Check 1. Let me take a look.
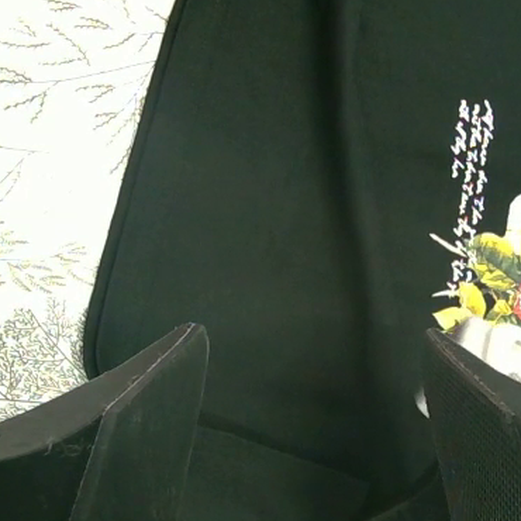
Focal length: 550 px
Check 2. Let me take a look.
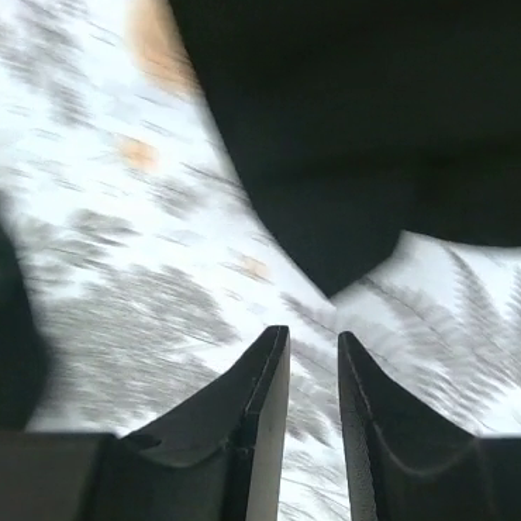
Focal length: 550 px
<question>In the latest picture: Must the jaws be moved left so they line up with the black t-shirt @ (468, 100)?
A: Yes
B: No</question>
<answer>B</answer>
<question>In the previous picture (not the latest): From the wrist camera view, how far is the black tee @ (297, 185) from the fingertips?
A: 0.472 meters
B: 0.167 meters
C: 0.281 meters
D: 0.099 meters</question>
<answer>B</answer>
